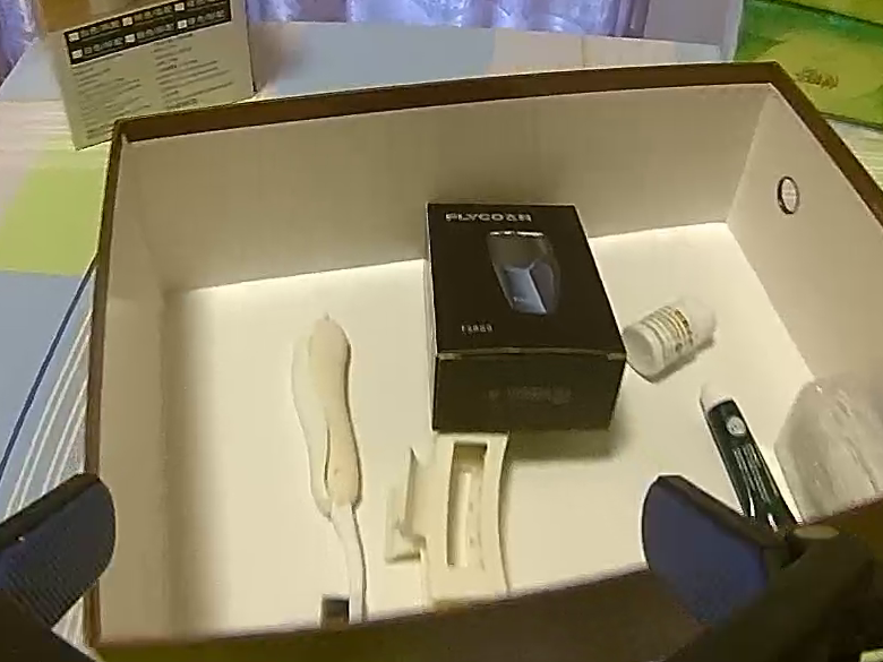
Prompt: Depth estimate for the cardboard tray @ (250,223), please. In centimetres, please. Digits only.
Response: 42.7

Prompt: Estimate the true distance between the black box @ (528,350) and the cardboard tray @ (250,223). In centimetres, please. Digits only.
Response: 16.5

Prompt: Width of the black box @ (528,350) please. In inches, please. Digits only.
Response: 3.1

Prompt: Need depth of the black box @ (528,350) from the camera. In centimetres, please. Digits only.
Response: 33.5

